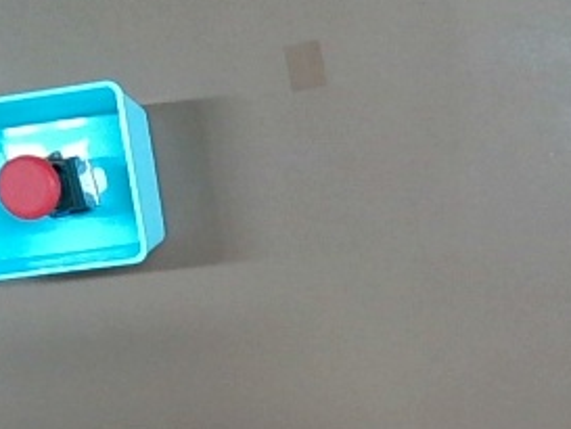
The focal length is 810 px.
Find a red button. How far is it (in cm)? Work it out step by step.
Position in the image: (26, 183)
Endpoints: (28, 155), (28, 218)
Apparent size = 218 − 155 = 63 px
Physical size ≈ 3.7 cm
Distance from the camera = focal length × physical size ÷ apparent size = 810 × 3.7 ÷ 63 = 47.6 cm
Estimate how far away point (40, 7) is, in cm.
53.7
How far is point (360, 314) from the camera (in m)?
0.562
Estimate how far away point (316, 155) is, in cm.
54.4
